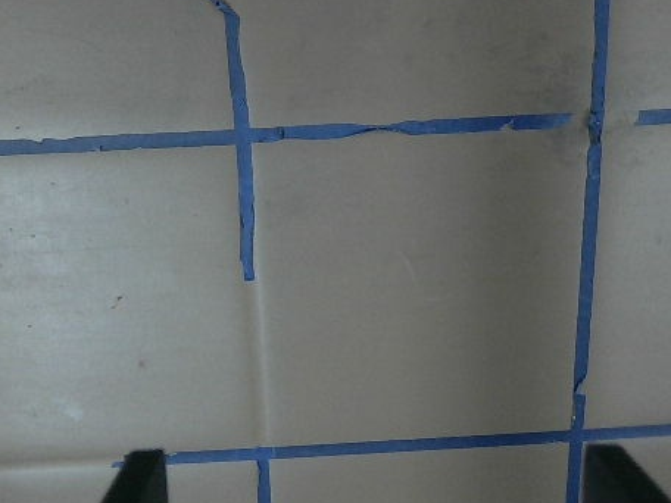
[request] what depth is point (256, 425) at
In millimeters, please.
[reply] In this image, the depth of point (256, 425) is roughly 517 mm.
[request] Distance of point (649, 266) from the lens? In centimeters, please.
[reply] From where the picture was taken, point (649, 266) is about 49.5 cm away.
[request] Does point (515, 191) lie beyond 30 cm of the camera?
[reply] yes
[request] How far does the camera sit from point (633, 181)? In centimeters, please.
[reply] The distance between the lens and point (633, 181) is 47.6 cm.
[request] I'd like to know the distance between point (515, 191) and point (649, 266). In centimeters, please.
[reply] Point (515, 191) and point (649, 266) are 11.6 cm apart.
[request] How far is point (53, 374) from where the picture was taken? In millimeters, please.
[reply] The camera sees point (53, 374) at a depth of 497 mm.
